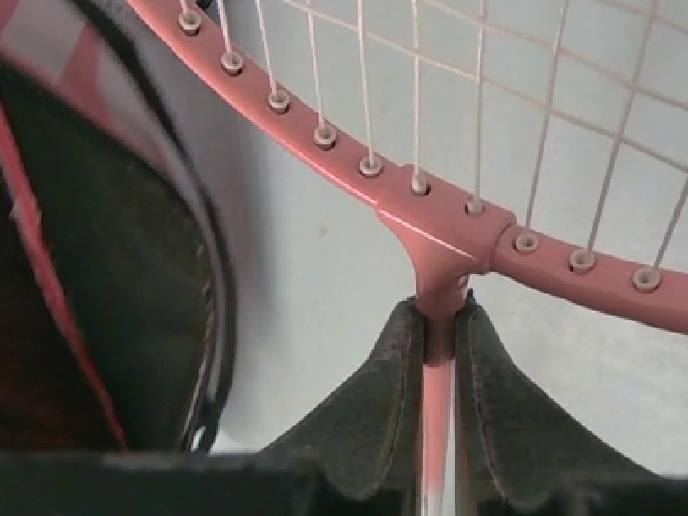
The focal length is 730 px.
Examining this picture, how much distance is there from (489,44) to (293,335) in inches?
9.37

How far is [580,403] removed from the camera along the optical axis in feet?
0.897

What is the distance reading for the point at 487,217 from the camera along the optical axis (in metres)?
0.120

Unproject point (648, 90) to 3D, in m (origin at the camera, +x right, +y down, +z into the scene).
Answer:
(0.090, -0.050, 0.204)

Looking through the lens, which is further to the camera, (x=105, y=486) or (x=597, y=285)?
(x=597, y=285)

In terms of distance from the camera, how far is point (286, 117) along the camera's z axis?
12.7 cm

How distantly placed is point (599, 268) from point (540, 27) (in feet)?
0.467

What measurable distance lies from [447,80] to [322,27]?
76 mm

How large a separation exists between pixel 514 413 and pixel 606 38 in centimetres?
16.4

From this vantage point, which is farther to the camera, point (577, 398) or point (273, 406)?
point (273, 406)

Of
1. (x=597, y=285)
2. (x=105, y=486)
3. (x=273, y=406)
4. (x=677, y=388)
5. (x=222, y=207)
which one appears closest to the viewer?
(x=105, y=486)

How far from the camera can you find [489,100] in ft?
0.847

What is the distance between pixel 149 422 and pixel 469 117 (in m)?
0.293

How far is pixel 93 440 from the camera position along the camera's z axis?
0.459m

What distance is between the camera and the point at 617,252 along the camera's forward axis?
236 mm

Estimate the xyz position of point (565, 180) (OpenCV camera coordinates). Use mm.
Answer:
(76, -27, 243)

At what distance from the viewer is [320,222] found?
37.5 cm

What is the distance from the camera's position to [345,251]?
1.198ft

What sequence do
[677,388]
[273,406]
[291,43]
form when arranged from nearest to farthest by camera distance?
[677,388] < [291,43] < [273,406]

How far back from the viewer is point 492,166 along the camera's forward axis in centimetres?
26.8

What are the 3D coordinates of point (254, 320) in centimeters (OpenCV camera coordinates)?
(-5.4, 3.9, 47.3)

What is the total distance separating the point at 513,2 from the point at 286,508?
232 mm

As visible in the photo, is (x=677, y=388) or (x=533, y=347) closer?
(x=677, y=388)
